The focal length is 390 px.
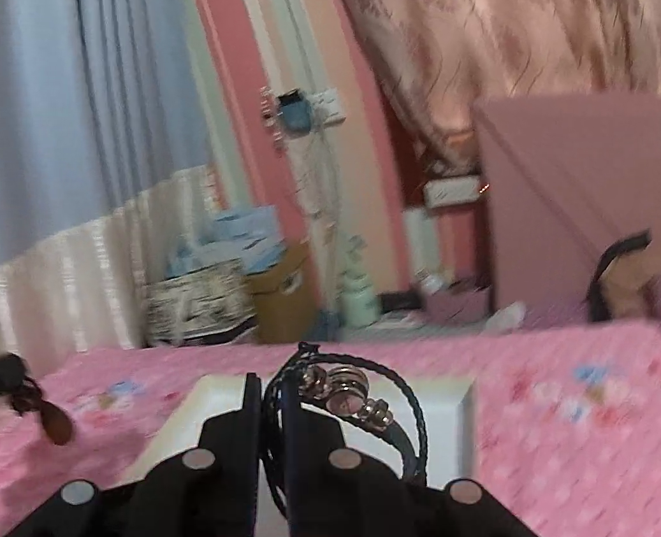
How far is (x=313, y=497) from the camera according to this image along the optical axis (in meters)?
0.07

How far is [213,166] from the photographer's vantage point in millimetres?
1155

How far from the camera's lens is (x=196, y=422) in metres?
0.43

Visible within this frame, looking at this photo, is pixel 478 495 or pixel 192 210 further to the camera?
pixel 192 210

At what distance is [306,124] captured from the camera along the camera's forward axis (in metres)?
1.03

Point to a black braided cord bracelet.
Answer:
[417,423]

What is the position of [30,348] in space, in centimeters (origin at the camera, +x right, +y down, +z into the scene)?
(-55.4, 15.1, 56.6)

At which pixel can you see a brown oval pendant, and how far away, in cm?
(57, 423), 18.9 cm

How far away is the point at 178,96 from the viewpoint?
101.1 centimetres

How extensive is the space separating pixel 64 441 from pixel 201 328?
2.109ft

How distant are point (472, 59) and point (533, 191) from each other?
14.24 inches

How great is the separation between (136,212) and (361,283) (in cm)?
64.8

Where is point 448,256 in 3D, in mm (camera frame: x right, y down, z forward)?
(346, -36, 1112)

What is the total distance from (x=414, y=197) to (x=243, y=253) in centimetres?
49.2

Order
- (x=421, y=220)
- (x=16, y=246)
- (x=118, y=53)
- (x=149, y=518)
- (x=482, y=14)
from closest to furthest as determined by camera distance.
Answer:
(x=149, y=518), (x=16, y=246), (x=118, y=53), (x=482, y=14), (x=421, y=220)

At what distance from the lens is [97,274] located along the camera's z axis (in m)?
0.67

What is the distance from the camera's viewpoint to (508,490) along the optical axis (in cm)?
26.6

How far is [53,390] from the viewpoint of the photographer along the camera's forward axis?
514 mm
